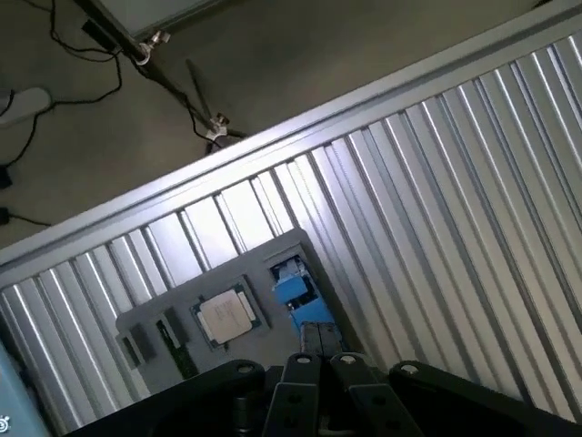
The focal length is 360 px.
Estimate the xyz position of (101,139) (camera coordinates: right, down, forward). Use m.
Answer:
(-0.630, -0.276, 1.183)

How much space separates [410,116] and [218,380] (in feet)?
1.068

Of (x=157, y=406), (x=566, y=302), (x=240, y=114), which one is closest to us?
(x=157, y=406)

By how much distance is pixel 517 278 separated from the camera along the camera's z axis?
13.84 inches

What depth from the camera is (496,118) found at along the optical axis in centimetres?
35.1

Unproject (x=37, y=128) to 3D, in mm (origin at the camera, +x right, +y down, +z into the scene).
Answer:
(-845, -314, 1183)

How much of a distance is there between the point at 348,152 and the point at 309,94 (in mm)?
898

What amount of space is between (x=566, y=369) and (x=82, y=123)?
136.3 cm

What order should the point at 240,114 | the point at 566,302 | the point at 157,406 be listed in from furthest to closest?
1. the point at 240,114
2. the point at 566,302
3. the point at 157,406

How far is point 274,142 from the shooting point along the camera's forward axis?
1.158 feet

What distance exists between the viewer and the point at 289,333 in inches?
13.52

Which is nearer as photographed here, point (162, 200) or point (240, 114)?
point (162, 200)

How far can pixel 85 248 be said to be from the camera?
350mm

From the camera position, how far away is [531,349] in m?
0.351

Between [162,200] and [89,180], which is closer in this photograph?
[162,200]

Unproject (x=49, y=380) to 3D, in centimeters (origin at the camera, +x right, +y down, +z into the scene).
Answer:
(-24.0, 15.7, 35.2)

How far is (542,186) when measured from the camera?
352 millimetres

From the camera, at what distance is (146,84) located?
1.183m

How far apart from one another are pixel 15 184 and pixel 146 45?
1072 millimetres

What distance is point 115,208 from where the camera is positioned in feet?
1.147

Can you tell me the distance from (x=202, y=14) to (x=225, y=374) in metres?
1.292

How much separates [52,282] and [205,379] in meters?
0.334

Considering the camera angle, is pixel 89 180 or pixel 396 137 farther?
pixel 89 180
